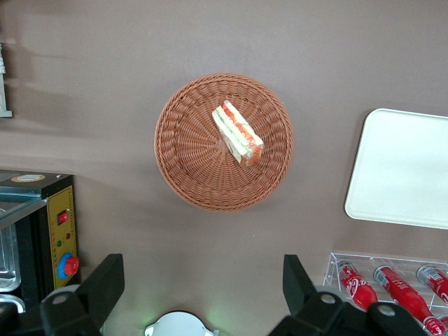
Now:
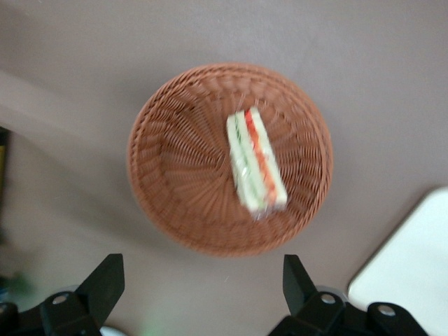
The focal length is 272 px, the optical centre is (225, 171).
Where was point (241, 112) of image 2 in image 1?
[219, 106]
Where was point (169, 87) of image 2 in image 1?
[169, 105]
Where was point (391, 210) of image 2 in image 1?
[347, 138]
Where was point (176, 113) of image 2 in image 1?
[178, 122]
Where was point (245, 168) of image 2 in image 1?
[231, 134]
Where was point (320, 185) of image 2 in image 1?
[286, 133]
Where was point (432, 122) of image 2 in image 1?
[344, 70]
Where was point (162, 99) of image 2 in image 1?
[167, 114]
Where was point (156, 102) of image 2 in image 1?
[164, 117]
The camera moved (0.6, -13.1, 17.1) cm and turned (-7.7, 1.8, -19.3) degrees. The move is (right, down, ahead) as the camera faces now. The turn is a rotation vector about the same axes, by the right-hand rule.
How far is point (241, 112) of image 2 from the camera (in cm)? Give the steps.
Match in image 1: (219, 106)
Lens distortion: small
Without the rotation = (219, 106) rotated by (7.7, -1.8, 19.3) degrees = (239, 67)
Disparity in y = 67 - 112 = -45 px
Pixels from centre = 67 - 171 = -104 px
Depth = (focal length · move down - pixels from centre · move ahead) / disparity = (272 · (-13.1) - (-104) · 17.1) / (-45) = (-3563.2 - (-1778.4)) / (-45) = -1784.8 / (-45) = 39.7 cm
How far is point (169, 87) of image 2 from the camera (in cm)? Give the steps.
Match in image 1: (169, 105)
Lens distortion: small
Without the rotation = (169, 105) rotated by (7.7, -1.8, 19.3) degrees = (190, 47)
Disparity in y = 47 - 87 = -40 px
Pixels from centre = 47 - 171 = -124 px
Depth = (focal length · move down - pixels from centre · move ahead) / disparity = (272 · (-13.1) - (-124) · 17.1) / (-40) = (-3563.2 - (-2120.4)) / (-40) = -1442.8 / (-40) = 36.1 cm
